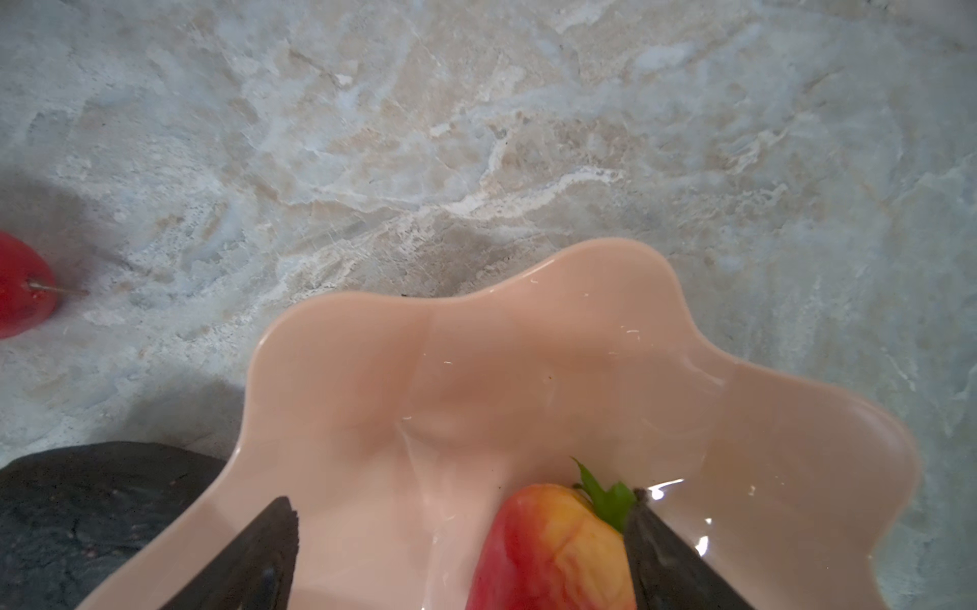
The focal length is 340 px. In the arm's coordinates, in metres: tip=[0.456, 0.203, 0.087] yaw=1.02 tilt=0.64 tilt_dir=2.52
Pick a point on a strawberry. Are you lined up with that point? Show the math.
Strawberry: at (554, 557)
Where the gripper would land if lowered vertically: (465, 467)
Offset right in the picture ≈ 0.026 m
Offset up in the picture ≈ -0.015 m
Picture right, in the arm's axes = (cos(yaw), sin(yaw)) = (cos(1.02), sin(1.02)) = (0.523, 0.852)
Picture up, in the arm's axes = (-sin(yaw), cos(yaw)) = (-0.852, 0.523)
Move = offset right × picture right + offset up × picture up = 0.026 × (0.523, 0.852) + (-0.015) × (-0.852, 0.523) = (0.026, 0.014) m
Target = tip + move = (0.456, 0.203) + (0.026, 0.014) = (0.482, 0.217) m
Distance to move = √(0.026² + 0.014²) = 0.030 m
Lined up (within 0.02 m)? 0.030 ≥ 0.02, so no
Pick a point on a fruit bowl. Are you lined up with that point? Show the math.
Fruit bowl: at (408, 433)
Where the gripper would land if lowered vertically: (465, 467)
Offset right in the picture ≈ -0.023 m
Offset up in the picture ≈ 0.015 m
Picture right, in the arm's axes = (cos(yaw), sin(yaw)) = (cos(1.02), sin(1.02)) = (0.523, 0.852)
Picture up, in the arm's axes = (-sin(yaw), cos(yaw)) = (-0.852, 0.523)
Move = offset right × picture right + offset up × picture up = -0.023 × (0.523, 0.852) + 0.015 × (-0.852, 0.523) = (-0.025, -0.012) m
Target = tip + move = (0.456, 0.203) + (-0.025, -0.012) = (0.431, 0.191) m
Distance to move = √((-0.025)² + (-0.012)²) = 0.028 m
Lined up (within 0.02 m)? 0.028 ≥ 0.02, so no
